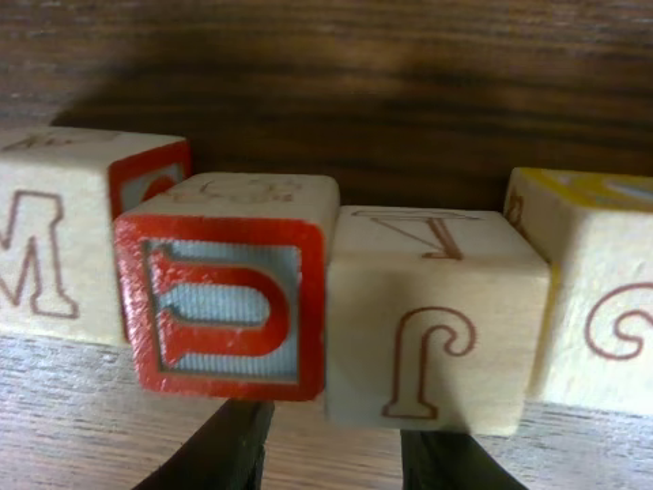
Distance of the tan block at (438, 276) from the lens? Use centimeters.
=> 5.9
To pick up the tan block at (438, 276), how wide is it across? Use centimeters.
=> 2.9
